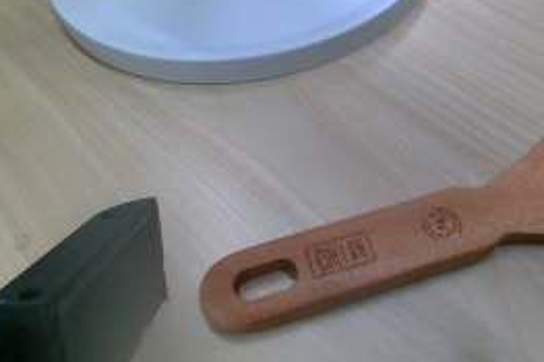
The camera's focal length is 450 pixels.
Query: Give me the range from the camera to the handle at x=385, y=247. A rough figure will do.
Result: ~14 centimetres
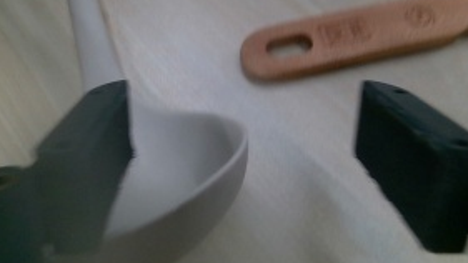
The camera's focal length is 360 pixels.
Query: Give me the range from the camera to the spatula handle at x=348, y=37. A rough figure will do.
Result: ~15 centimetres
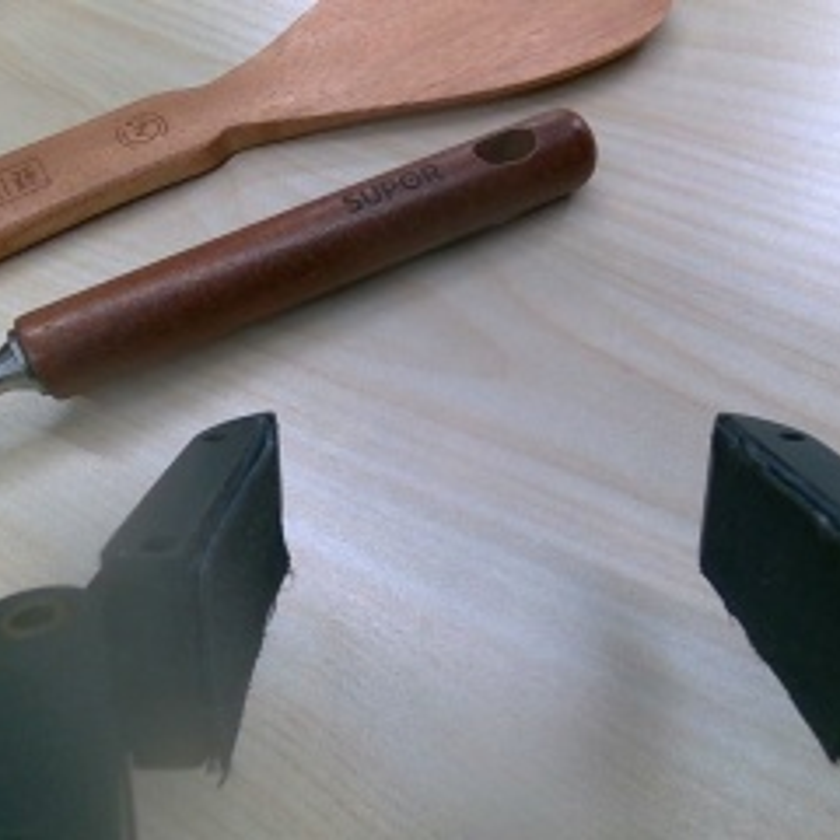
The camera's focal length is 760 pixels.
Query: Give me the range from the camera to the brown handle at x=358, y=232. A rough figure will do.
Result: ~15 centimetres
